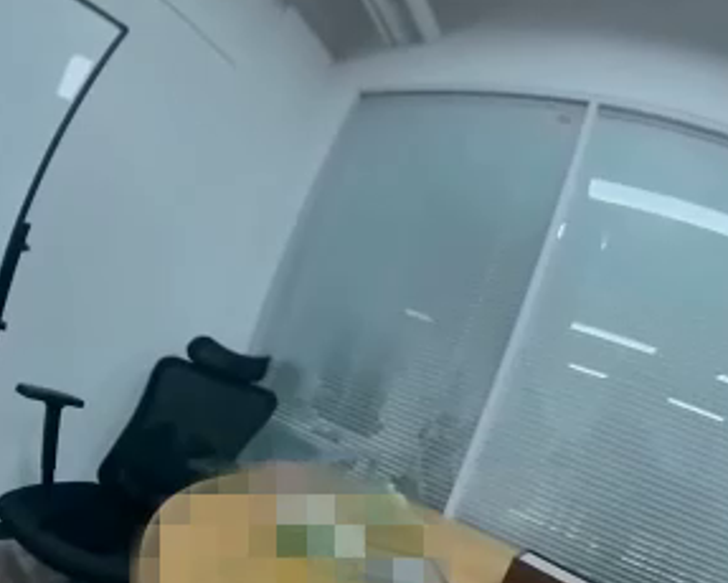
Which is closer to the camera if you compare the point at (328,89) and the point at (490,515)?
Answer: the point at (490,515)
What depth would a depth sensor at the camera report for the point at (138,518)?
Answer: ~1.01 metres
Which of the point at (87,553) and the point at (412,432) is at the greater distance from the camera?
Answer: the point at (412,432)
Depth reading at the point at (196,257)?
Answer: ~1.60 metres
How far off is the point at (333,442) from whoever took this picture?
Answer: ~1.35 metres
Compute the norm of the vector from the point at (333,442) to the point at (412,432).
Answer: ~0.32 metres
